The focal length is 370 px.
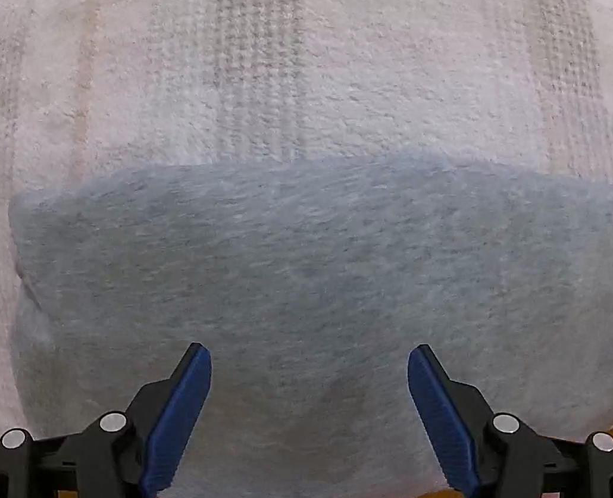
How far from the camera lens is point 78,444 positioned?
62 millimetres

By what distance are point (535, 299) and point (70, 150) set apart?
0.30m

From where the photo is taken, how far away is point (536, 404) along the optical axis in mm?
169

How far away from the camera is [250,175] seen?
6.52 inches

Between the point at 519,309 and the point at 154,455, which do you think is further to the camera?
the point at 519,309

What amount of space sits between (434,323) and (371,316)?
0.03 meters

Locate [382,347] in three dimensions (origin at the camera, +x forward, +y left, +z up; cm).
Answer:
(16.2, -3.5, -4.5)

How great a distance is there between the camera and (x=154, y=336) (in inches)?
6.78

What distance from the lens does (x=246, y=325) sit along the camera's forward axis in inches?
6.44

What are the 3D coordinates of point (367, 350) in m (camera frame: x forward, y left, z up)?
(0.162, -0.028, -0.046)

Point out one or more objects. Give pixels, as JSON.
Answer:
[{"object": "bed", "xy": [309, 83]}]

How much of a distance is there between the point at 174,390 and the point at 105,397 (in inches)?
5.43

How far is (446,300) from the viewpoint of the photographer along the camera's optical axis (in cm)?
16.0

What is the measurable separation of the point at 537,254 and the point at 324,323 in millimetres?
114

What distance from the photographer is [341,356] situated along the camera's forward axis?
0.16 meters

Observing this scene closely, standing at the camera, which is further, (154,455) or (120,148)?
(120,148)

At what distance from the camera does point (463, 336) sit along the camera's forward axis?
162mm
